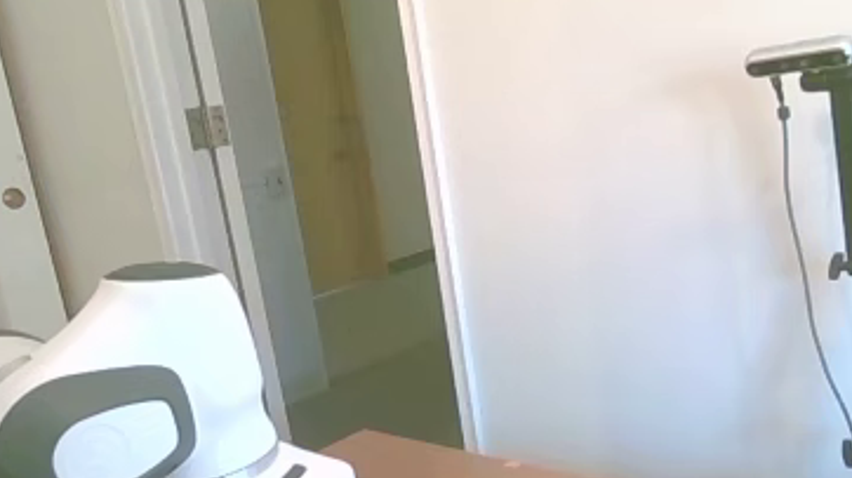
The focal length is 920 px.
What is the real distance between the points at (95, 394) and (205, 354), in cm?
7.5
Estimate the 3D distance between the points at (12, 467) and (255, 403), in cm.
15.0
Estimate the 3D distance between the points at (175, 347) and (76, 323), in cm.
5.7
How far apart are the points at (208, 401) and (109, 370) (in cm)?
6.6
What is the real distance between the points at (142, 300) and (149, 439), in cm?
8.2
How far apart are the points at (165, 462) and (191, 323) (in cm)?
8.4
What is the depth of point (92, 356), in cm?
52.1
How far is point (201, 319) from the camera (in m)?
0.559
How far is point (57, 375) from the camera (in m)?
0.504
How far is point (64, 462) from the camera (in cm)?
49.5
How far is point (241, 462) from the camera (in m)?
0.586
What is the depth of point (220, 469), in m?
0.579
